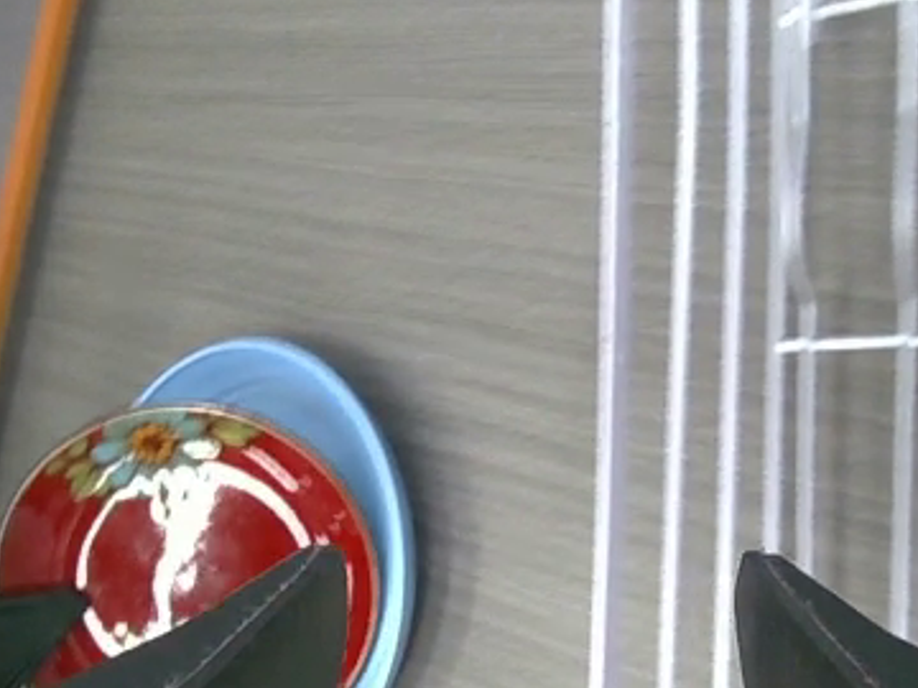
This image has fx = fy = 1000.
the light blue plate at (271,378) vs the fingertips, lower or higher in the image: Higher.
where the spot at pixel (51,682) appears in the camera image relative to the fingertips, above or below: Below.
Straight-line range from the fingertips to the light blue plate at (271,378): 33.0 centimetres.
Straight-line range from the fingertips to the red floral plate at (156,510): 31.7 centimetres.
